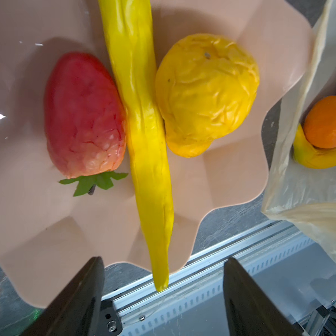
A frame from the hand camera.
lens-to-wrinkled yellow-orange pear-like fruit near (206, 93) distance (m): 0.099
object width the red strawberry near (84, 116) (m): 0.048
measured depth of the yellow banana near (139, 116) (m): 0.132
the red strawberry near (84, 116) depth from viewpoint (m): 0.114
